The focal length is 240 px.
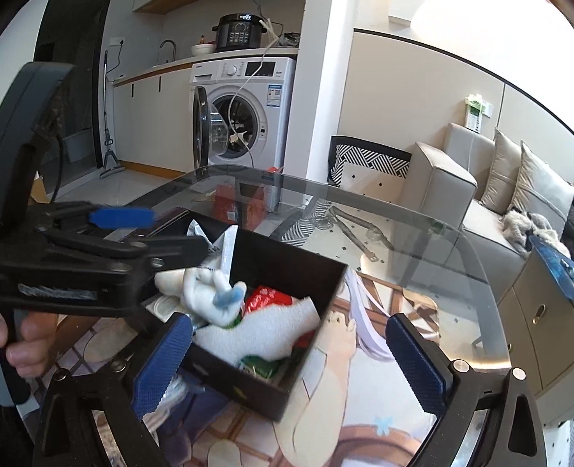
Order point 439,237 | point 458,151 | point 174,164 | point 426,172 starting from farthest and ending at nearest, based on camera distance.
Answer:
point 174,164, point 458,151, point 426,172, point 439,237

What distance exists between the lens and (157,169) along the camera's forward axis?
66.68 inches

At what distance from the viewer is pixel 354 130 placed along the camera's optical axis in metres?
1.43

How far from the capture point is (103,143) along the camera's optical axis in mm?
1641

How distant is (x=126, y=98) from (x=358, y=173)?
2.01m

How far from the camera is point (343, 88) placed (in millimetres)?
1307

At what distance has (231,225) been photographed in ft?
0.74

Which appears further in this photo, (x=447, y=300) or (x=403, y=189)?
(x=403, y=189)

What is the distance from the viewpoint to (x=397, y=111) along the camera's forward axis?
1.24 metres

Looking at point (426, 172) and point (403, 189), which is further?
point (403, 189)

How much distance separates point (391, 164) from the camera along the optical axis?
1404mm

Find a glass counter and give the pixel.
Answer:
[413, 216]

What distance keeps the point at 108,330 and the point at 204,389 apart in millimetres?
121

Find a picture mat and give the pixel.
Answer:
(356, 409)

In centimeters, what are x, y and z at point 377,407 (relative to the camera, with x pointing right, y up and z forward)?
(7.5, -14.2, 14.9)

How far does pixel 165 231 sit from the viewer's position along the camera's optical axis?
216mm

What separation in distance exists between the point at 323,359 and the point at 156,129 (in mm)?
1887

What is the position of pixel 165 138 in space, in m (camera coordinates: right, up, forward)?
(-0.886, 0.713, 1.504)

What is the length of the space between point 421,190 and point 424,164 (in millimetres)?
140
